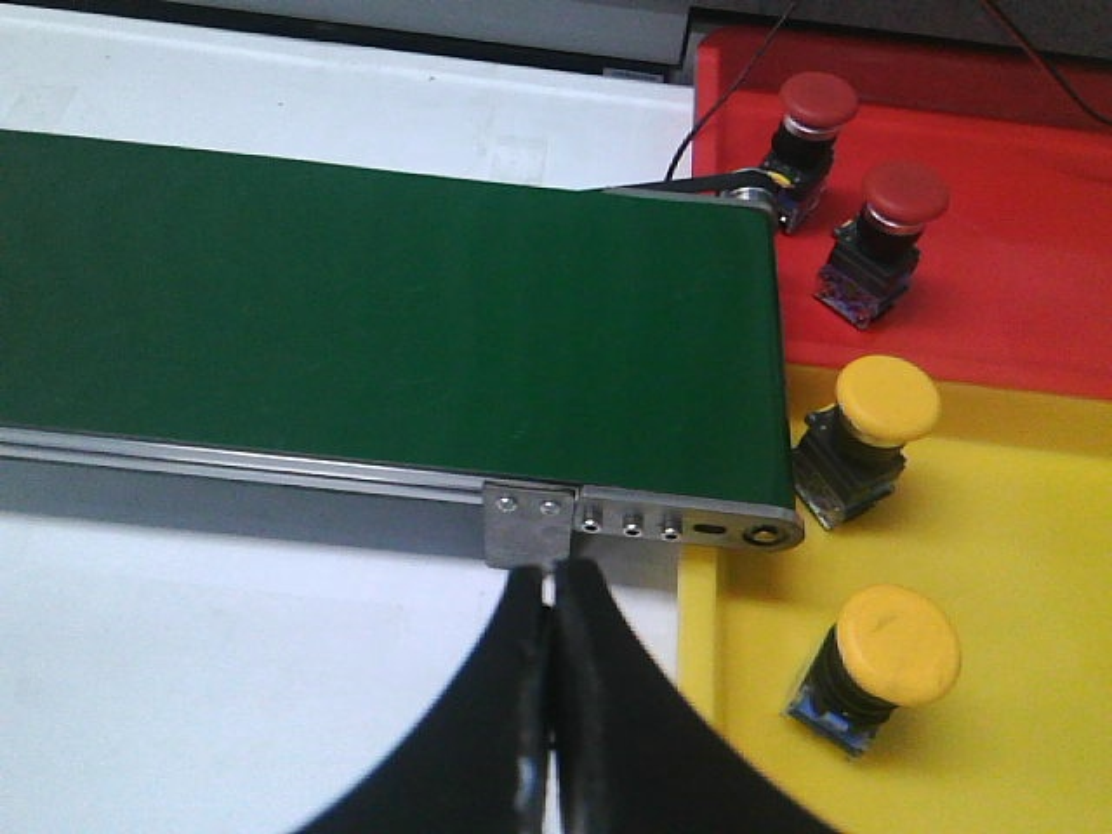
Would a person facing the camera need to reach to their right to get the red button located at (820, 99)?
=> no
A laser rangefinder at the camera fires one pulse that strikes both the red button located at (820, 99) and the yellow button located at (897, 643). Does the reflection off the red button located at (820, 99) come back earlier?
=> no
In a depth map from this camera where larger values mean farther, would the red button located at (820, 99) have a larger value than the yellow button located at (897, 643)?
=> yes
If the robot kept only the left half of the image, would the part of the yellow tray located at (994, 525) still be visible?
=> no
